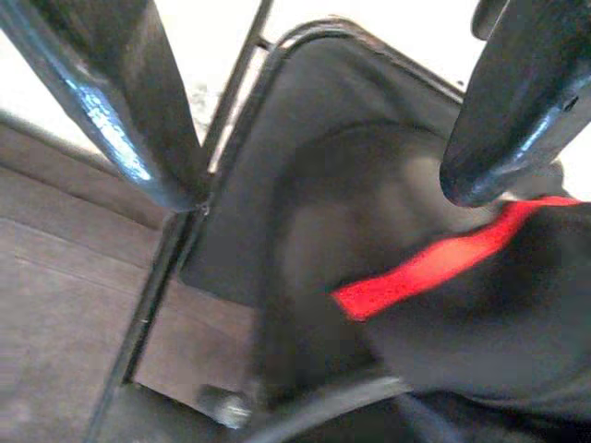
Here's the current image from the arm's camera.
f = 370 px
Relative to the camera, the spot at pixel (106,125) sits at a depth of 6 cm.
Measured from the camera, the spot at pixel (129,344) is 27 cm away.
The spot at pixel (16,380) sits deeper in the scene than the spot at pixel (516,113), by 40 cm.
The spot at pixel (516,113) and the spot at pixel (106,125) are 7 cm apart.
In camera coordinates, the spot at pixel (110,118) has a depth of 6 cm.
